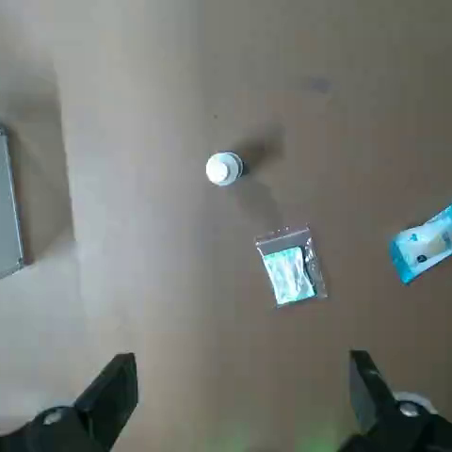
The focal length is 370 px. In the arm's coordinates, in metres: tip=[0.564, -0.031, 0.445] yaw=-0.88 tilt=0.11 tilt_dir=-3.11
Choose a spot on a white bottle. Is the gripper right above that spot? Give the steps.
White bottle: at (223, 167)
Where the gripper would land: (279, 206)
Offset right in the picture ≈ -0.071 m
Offset up in the picture ≈ 0.066 m
Picture right, in the arm's axes = (cos(yaw), sin(yaw)) = (cos(-0.88), sin(-0.88)) = (0.637, -0.771)
Picture up, in the arm's axes = (-sin(yaw), cos(yaw)) = (0.771, 0.637)
Move = offset right * picture right + offset up * picture up = -0.071 * (0.637, -0.771) + 0.066 * (0.771, 0.637) = (0.006, 0.097) m
New position = tip + move = (0.564, -0.031) + (0.006, 0.097) = (0.570, 0.066) m
Distance to move = sqrt(0.006^2 + 0.097^2) = 0.097 m
Lined up (within 0.02 m)? 0.097 >= 0.02, so no
